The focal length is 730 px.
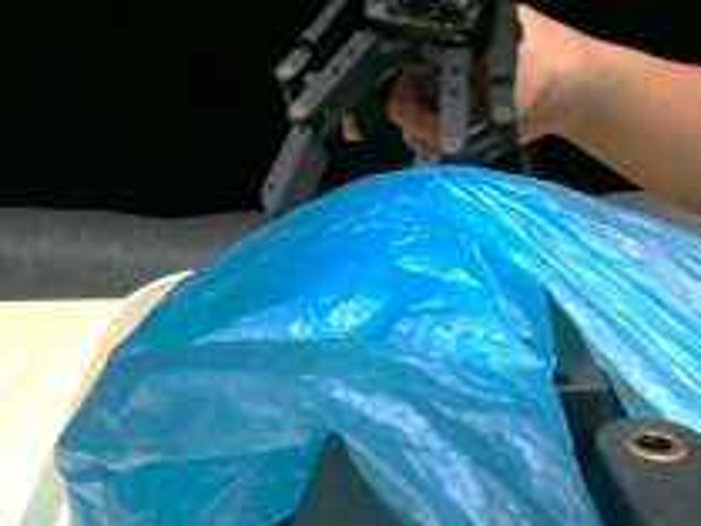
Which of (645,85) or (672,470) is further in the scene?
(645,85)

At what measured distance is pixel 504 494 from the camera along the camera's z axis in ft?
0.234

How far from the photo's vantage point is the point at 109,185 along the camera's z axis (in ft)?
5.431

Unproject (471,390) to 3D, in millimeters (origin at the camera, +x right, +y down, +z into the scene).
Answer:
(14, 15, 82)

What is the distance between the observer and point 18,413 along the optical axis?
0.662 metres

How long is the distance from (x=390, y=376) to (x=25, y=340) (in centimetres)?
72.1

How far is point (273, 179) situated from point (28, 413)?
477 millimetres

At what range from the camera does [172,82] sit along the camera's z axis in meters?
1.414

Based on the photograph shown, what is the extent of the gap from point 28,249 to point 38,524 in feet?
5.359

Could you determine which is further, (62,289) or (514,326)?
(62,289)

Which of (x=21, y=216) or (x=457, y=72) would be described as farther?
(x=21, y=216)

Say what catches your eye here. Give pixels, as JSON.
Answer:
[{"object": "film", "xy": [427, 397]}]

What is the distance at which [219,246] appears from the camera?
1639 mm

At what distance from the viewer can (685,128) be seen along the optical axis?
1.352 ft

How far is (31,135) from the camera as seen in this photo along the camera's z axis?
1.589 m

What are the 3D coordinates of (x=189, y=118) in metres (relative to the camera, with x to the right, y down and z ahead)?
(-0.309, -0.280, 1.465)

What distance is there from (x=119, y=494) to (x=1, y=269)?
178.1 cm

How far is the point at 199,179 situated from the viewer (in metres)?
1.578
